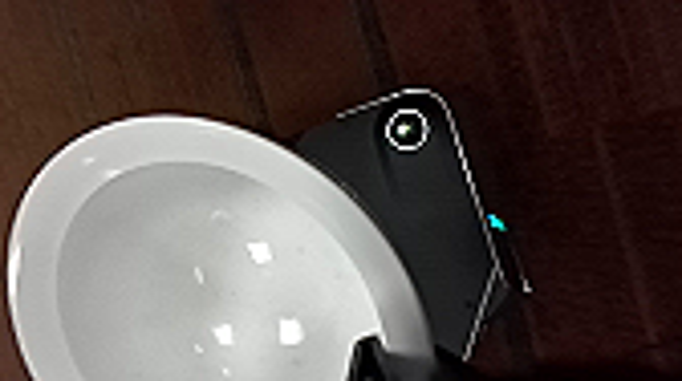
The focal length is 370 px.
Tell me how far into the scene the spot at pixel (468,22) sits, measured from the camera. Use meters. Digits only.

0.687

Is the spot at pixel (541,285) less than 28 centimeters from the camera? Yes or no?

no

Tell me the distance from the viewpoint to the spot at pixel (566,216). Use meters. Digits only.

0.667

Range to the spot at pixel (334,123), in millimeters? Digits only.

516

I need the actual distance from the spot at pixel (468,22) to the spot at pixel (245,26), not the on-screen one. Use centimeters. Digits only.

51.3

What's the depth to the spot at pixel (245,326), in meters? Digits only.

0.159

